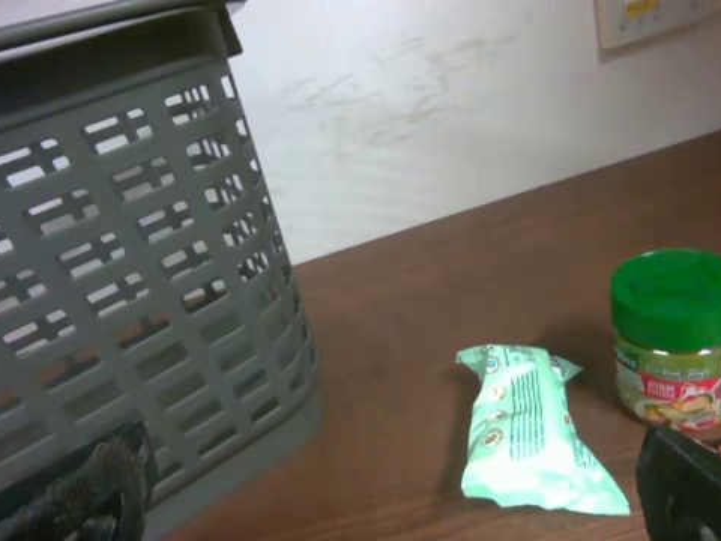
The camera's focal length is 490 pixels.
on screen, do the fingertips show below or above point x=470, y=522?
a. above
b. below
a
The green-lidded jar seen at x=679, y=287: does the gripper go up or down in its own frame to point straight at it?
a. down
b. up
a
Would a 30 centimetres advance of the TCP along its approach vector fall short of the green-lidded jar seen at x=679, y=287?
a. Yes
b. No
b
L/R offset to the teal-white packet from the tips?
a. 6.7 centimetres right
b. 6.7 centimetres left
a
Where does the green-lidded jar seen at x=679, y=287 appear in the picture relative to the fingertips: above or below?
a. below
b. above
b
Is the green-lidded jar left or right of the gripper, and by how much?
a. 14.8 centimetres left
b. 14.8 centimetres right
b
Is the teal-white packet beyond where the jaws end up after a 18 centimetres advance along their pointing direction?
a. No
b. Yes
a
